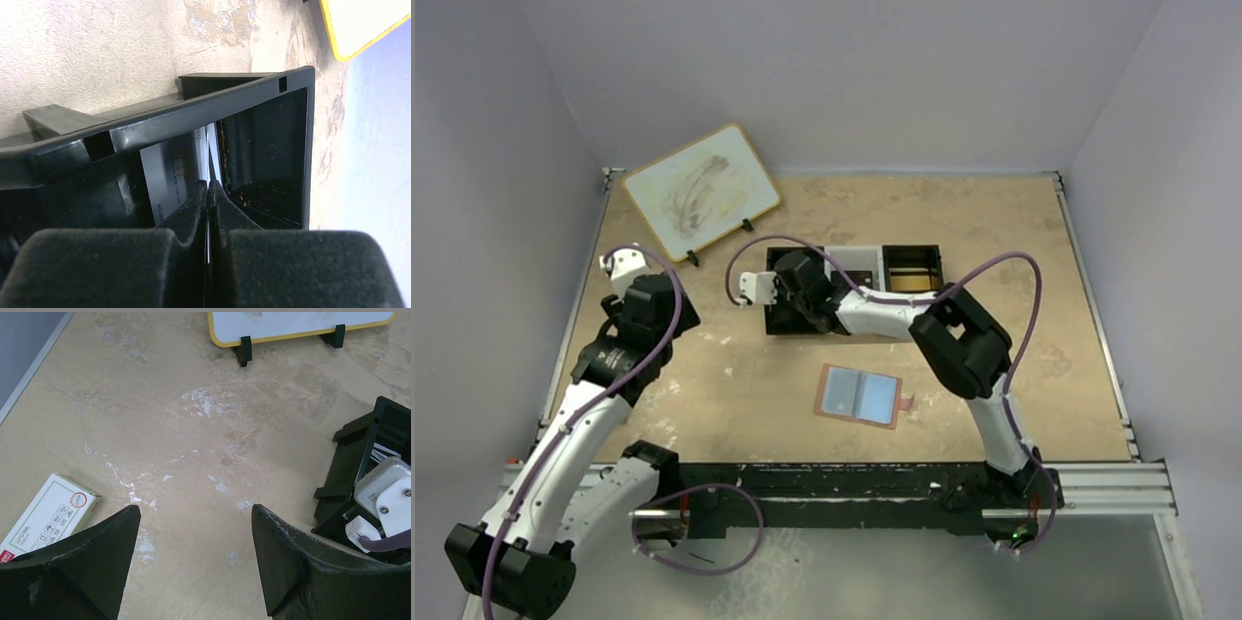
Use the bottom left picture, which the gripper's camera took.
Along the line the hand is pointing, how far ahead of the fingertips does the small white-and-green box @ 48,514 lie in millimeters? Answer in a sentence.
The forward offset of the small white-and-green box @ 48,514 from the gripper's fingertips along the approach axis is 64 mm.
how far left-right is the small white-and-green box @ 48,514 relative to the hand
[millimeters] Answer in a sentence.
I need to move sideways to line up with the small white-and-green box @ 48,514, and the move is 166 mm left.
